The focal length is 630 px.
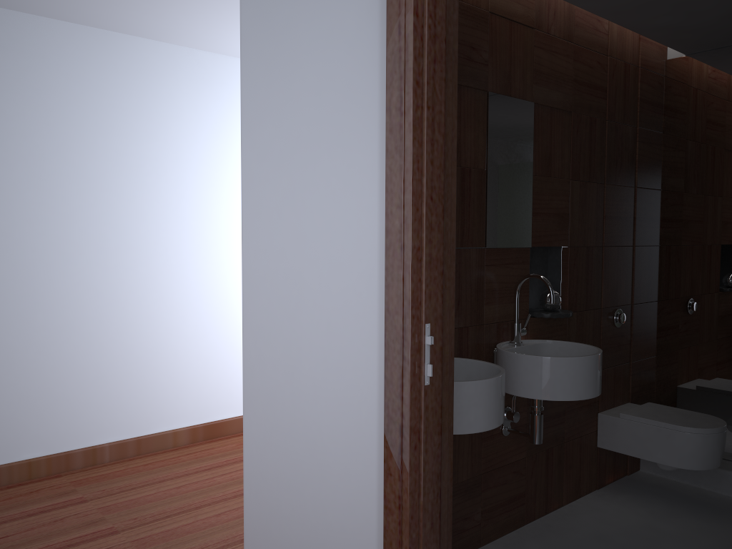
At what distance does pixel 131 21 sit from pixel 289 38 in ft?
6.87

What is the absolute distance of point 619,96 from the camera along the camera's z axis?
3261mm

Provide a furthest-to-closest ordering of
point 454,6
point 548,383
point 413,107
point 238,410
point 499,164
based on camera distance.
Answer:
point 238,410
point 499,164
point 548,383
point 454,6
point 413,107

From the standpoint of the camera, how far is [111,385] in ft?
12.1

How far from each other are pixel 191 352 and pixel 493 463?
211 cm

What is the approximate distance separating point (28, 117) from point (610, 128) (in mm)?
3022

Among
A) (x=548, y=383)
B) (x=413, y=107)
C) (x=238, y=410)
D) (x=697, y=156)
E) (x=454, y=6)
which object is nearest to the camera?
(x=413, y=107)

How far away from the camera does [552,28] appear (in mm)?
2851

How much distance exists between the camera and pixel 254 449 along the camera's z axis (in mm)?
1999

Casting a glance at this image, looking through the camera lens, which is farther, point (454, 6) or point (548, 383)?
point (548, 383)

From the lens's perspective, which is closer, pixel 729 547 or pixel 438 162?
pixel 438 162

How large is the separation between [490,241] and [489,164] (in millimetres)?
319

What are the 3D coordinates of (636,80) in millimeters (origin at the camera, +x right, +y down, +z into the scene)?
(1439, -1032, 3370)

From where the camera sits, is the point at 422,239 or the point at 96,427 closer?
the point at 422,239

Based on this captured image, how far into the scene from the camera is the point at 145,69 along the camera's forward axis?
3.73m

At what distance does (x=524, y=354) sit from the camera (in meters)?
2.44

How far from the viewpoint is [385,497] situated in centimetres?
145

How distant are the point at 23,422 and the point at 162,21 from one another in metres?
2.28

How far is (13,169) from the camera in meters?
3.30

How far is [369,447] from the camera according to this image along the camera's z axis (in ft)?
5.16

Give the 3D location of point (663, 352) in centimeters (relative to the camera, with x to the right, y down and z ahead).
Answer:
(170, 45, 363)

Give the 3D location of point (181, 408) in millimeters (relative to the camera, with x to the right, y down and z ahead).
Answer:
(-1158, 840, 3973)

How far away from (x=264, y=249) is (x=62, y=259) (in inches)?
81.7
